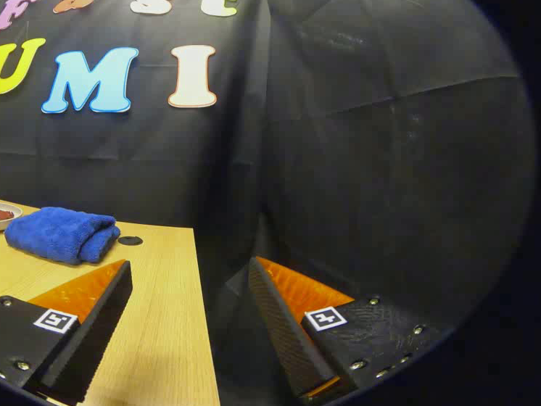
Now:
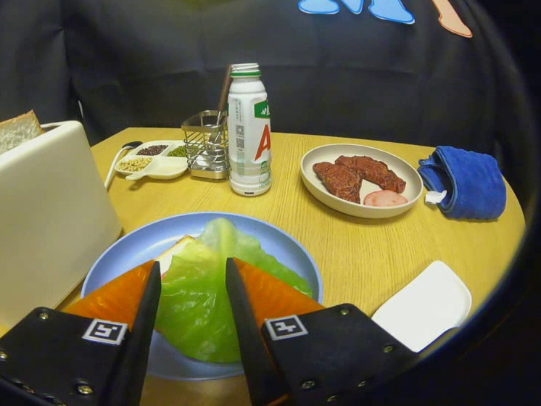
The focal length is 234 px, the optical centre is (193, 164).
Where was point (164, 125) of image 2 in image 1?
hidden
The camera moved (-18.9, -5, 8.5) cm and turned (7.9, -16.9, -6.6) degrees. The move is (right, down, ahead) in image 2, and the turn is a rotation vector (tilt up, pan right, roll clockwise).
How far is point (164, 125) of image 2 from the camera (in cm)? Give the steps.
In image 1: hidden, so can't triangulate
Depth by eye ≈ 73.5 cm
